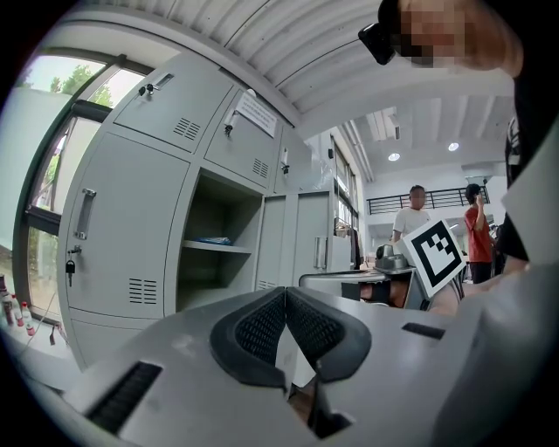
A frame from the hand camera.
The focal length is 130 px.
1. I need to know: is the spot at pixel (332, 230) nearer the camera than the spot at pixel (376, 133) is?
yes
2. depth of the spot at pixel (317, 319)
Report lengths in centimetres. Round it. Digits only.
7
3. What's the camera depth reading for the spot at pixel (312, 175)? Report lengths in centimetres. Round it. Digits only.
81
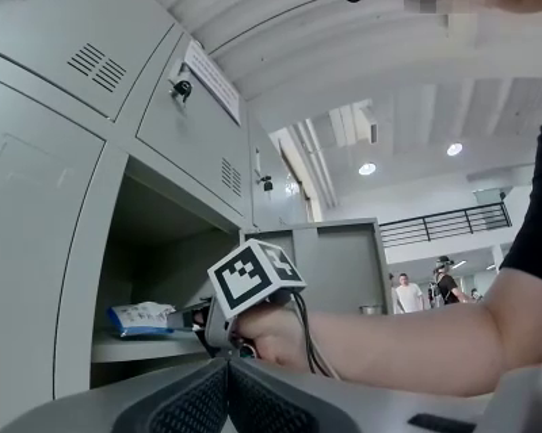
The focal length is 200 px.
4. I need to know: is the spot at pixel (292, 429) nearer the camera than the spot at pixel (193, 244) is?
yes
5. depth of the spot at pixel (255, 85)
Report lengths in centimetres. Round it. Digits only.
163
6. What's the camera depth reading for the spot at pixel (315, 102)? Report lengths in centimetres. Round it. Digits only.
156
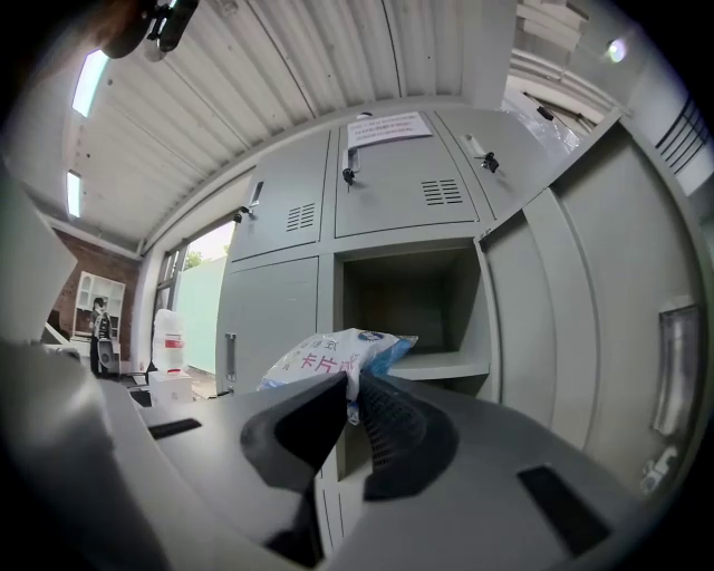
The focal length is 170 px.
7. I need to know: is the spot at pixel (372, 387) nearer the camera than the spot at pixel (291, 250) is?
yes
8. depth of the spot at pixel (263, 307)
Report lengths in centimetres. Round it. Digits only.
31
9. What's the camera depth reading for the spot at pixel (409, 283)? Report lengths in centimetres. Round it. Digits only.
64
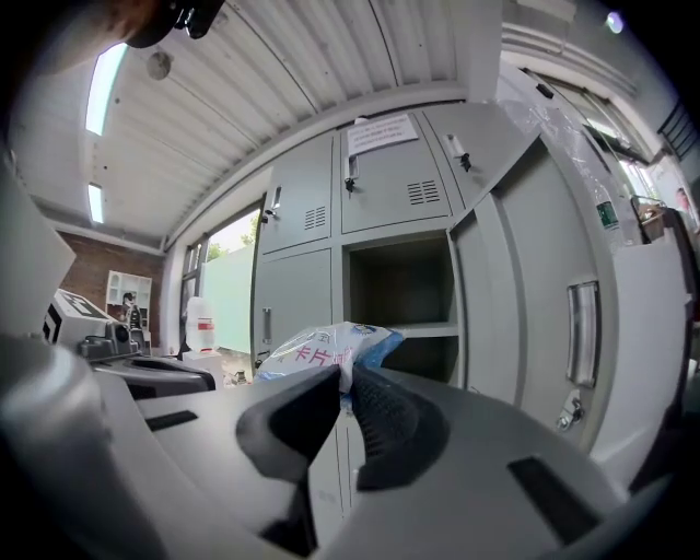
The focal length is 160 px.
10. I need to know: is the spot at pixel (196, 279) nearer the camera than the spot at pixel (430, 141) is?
no
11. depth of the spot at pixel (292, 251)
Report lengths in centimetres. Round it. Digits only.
46
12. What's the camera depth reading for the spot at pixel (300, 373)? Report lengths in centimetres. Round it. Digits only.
9
